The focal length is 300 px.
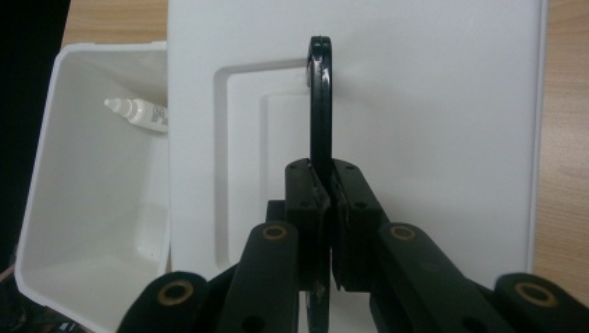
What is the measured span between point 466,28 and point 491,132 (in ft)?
0.169

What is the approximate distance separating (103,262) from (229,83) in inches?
11.43

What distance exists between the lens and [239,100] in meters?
0.180

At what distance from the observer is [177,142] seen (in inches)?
7.41

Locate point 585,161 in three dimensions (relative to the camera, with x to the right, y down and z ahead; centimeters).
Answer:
(22.6, -0.4, 23.2)

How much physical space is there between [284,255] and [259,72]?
0.438 feet

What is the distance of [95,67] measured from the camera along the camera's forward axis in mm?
310

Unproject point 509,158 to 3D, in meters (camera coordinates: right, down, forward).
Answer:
(0.101, -0.004, 0.140)

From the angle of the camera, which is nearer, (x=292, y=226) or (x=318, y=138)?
(x=292, y=226)

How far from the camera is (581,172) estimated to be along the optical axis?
0.232 meters

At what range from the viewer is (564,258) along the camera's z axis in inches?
9.17

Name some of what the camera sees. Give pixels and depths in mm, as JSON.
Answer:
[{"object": "thin black handle", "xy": [320, 104], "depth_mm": 99}, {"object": "bin", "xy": [88, 203], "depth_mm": 332}, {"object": "lid", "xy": [429, 104], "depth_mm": 149}]

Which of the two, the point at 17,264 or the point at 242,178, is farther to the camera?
the point at 17,264

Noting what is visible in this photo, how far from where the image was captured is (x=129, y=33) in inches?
16.75

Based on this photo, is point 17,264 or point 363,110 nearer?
point 363,110

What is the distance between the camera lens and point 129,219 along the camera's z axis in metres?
0.377

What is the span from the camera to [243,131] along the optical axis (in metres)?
0.180

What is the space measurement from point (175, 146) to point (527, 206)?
0.192 m
